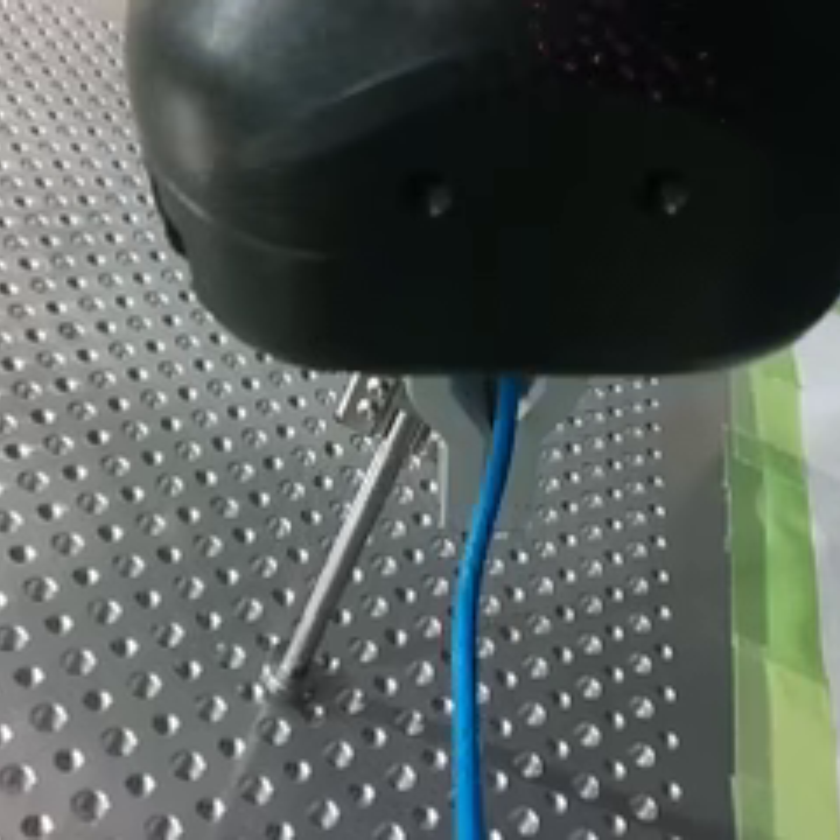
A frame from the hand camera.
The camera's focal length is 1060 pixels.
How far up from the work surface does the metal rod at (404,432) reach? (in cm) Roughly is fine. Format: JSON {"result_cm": 11}
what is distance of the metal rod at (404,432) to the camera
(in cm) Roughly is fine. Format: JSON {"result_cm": 26}
